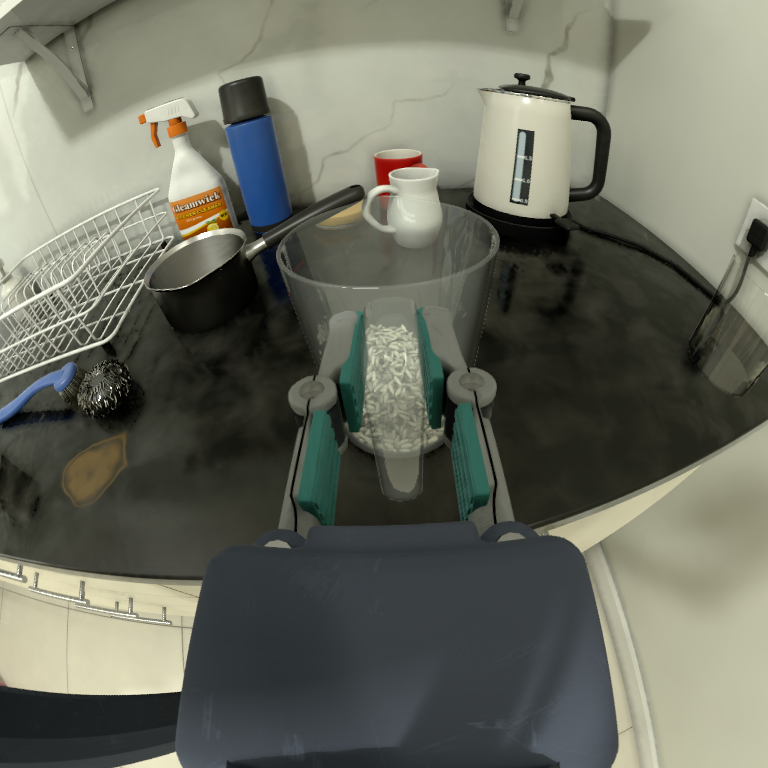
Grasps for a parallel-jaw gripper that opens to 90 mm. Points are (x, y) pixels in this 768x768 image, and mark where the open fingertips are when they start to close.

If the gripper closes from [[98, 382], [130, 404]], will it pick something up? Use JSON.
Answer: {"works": true}

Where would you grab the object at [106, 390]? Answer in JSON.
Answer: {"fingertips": [[86, 422], [138, 366]]}

